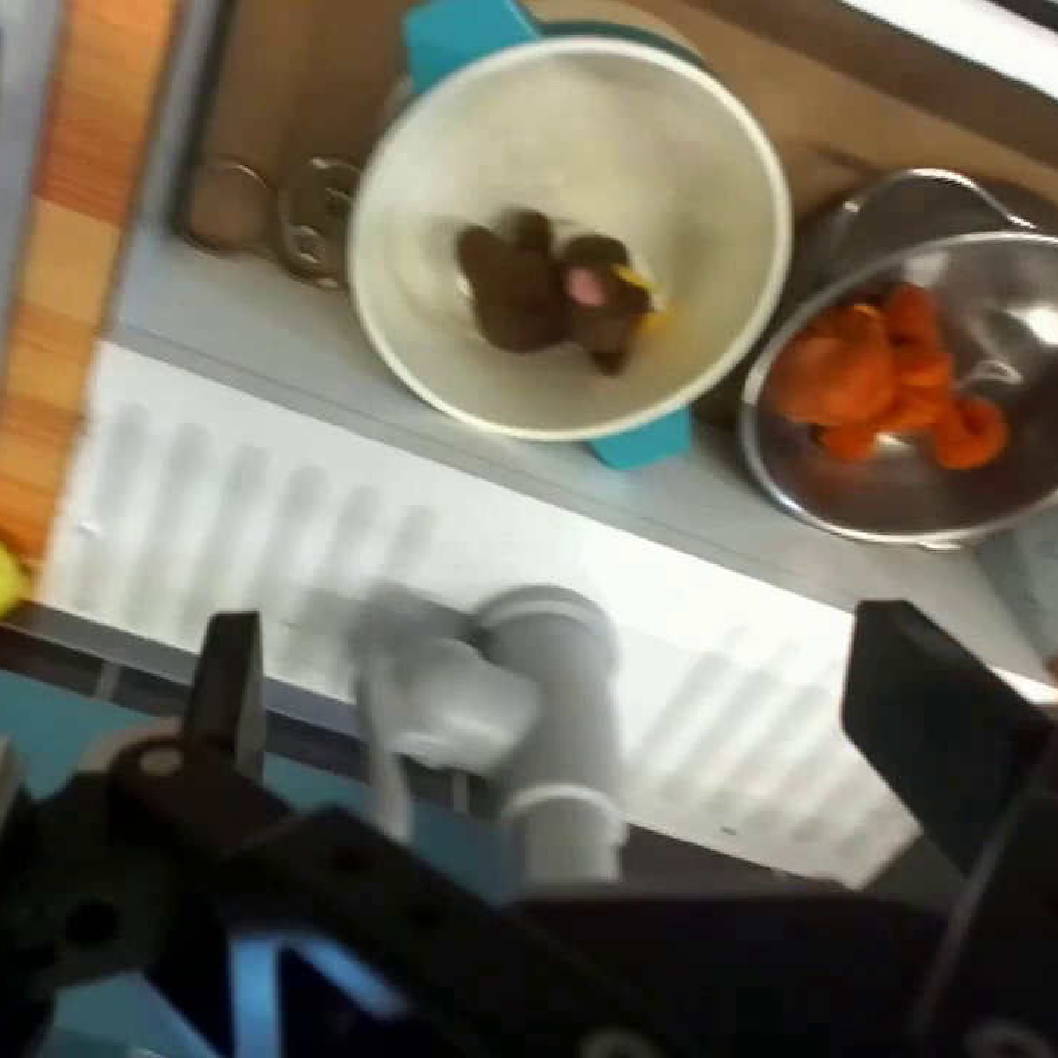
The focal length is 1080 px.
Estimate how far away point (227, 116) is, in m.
0.36
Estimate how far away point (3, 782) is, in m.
0.10
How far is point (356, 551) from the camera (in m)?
0.34
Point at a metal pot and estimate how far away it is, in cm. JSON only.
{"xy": [1052, 313], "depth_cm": 34.1}
